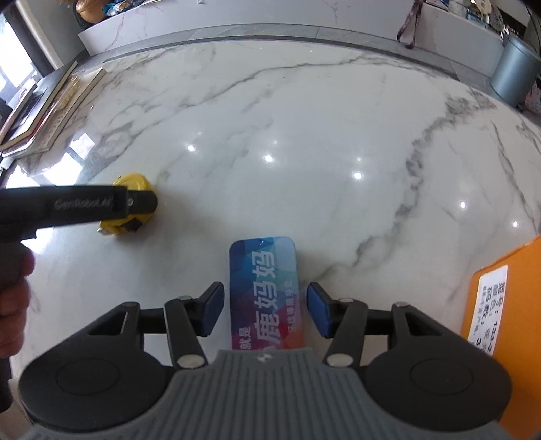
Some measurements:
Could you work out the distance between the surface at 228,202 and the surface at 120,46? Give it in cm. Tell me briefly.
Roughly 225.0 cm in a straight line.
Between the surface at 191,23 and the surface at 205,307, what's closest to the camera? Tell me briefly.
The surface at 205,307.
The surface at 363,286 is how far from the camera? Give it in cm. Tell me briefly.
The depth is 16.4 cm.
